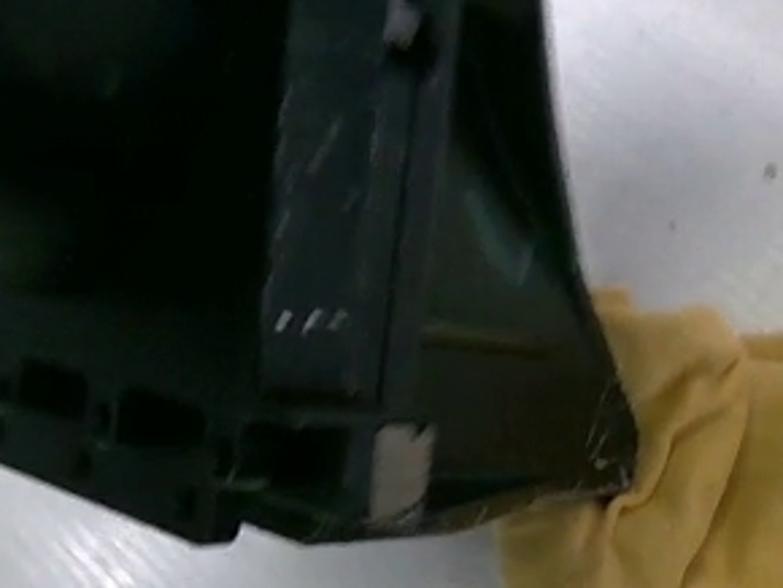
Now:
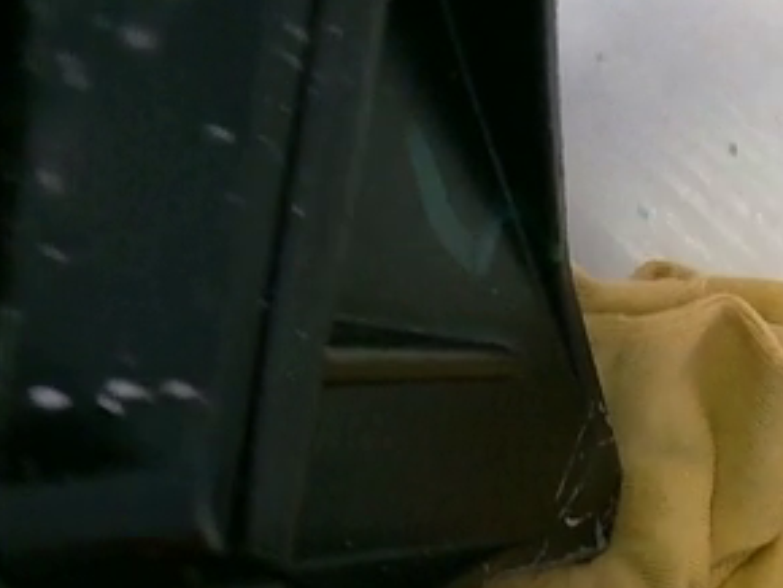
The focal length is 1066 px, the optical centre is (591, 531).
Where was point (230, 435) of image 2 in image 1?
moved
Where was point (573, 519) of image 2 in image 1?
moved
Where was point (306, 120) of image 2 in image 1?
moved
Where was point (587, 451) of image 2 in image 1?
moved
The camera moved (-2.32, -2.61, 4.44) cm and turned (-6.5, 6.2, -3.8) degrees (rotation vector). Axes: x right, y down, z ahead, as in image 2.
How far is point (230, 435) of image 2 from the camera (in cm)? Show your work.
Same point in image 1: it moved, so can't triangulate
Depth by eye: about 5.7 cm
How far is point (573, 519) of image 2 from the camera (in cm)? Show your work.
Same point in image 1: it moved, so can't triangulate
Depth by eye: about 12.6 cm
